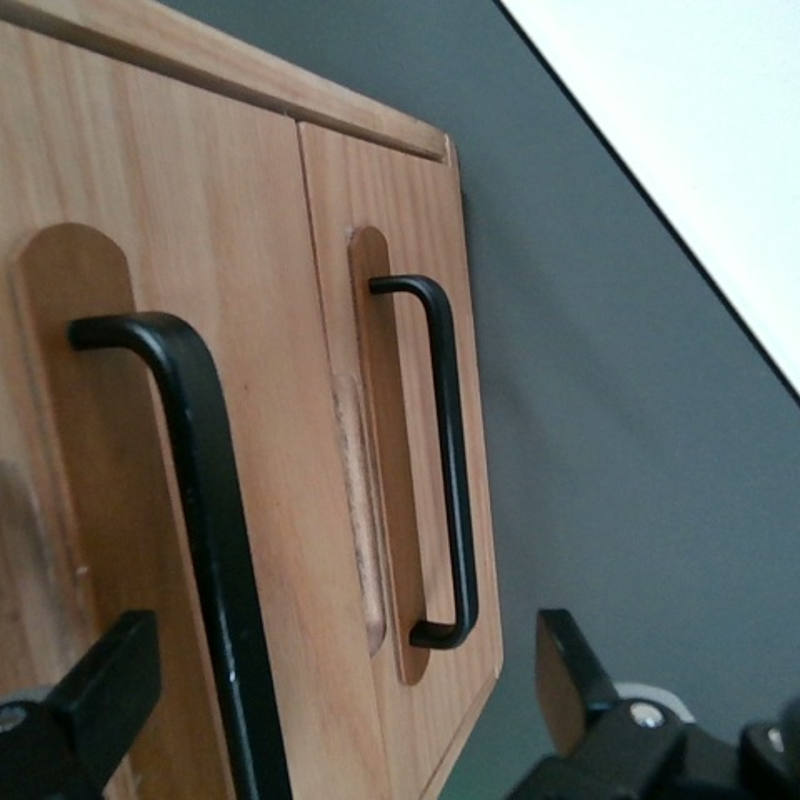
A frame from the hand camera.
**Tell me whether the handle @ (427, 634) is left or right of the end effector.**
Right

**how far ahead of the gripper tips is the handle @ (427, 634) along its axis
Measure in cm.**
13.5 centimetres

